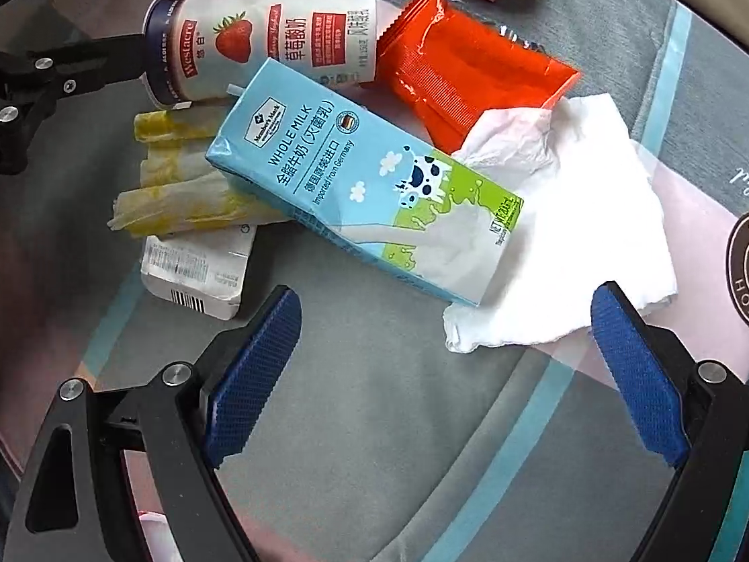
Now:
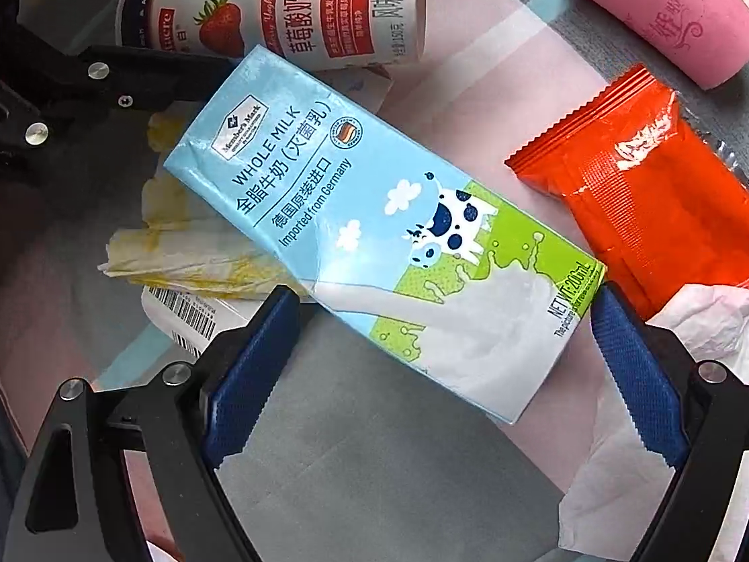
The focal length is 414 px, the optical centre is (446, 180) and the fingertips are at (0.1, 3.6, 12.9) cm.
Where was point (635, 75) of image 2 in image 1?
out of view
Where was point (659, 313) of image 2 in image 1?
[468, 137]
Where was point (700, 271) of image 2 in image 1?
[495, 103]
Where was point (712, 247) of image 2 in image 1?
[502, 88]
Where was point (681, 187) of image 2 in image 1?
[461, 50]
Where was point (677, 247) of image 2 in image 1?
[474, 93]
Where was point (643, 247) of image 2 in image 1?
[453, 102]
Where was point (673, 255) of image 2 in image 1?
[473, 99]
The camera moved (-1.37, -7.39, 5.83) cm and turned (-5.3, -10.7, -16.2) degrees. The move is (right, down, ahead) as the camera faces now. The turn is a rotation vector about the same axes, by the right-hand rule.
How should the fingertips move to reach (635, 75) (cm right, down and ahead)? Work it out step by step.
Match in image 1: out of view, so can't triangulate
Estimated depth ≈ 13.4 cm
Right of the camera ≈ 6.8 cm
Down from the camera ≈ -3.7 cm
Offset = (right, down, depth) - fingertips = (6.8, -3.7, 13.4) - (0.1, 3.6, 12.9) = (6.7, -7.3, 0.5) cm
Would the fingertips close on that exact spot? no
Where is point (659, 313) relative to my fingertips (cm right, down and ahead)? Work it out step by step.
Match in image 1: (468, 137)
Lens distortion: too large to triangulate
Estimated depth ≈ 12.3 cm
Right of the camera ≈ 7.3 cm
Down from the camera ≈ 4.6 cm
Offset = (right, down, depth) - fingertips = (7.3, 4.6, 12.3) - (0.1, 3.6, 12.9) = (7.2, 1.0, -0.6) cm
Would the fingertips close on that exact spot? no
